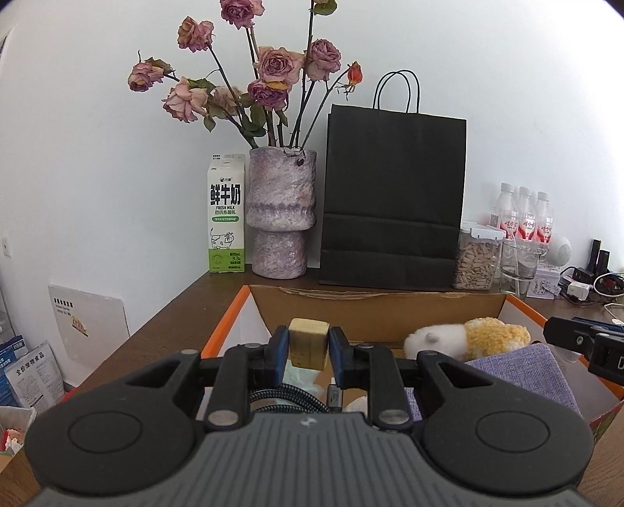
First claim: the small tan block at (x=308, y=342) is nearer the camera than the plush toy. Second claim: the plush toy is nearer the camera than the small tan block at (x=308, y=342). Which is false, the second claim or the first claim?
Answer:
The second claim.
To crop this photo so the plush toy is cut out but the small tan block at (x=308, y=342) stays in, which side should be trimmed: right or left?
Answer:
Right.
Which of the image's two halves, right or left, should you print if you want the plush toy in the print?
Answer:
Right.
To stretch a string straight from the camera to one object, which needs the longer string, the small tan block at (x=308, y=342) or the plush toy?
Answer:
The plush toy.
